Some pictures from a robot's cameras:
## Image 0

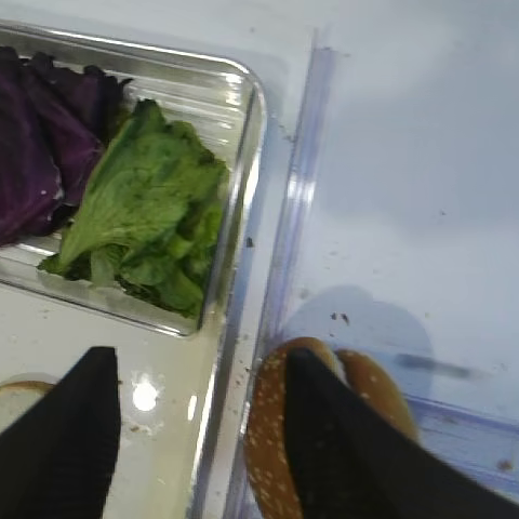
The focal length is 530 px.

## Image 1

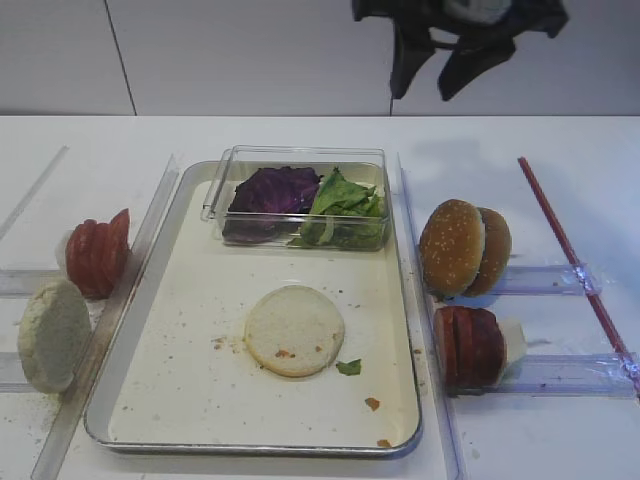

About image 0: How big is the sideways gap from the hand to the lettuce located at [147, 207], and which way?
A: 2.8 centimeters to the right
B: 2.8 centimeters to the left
B
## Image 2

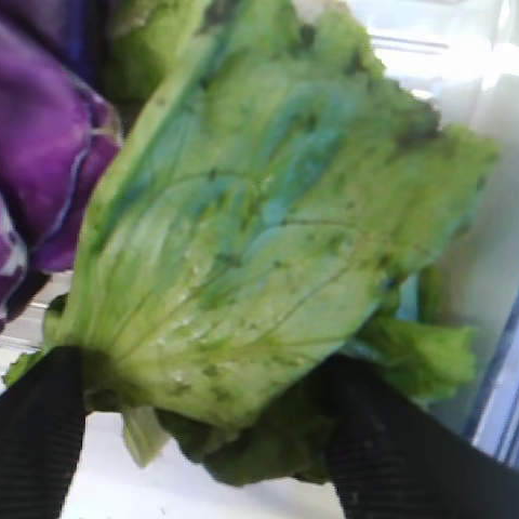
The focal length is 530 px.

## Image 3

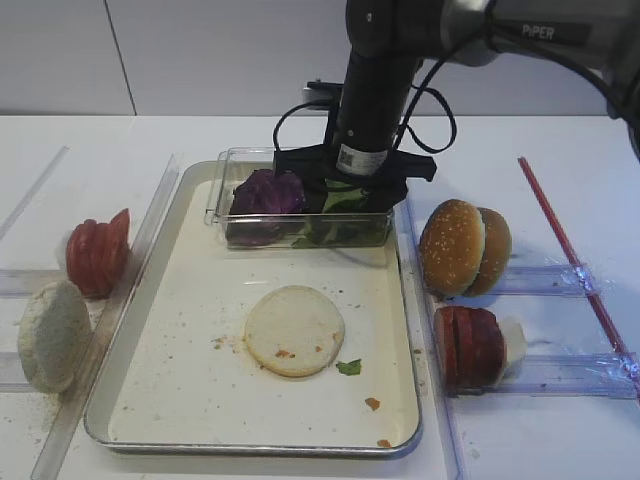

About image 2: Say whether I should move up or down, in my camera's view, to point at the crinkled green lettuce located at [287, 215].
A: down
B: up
B
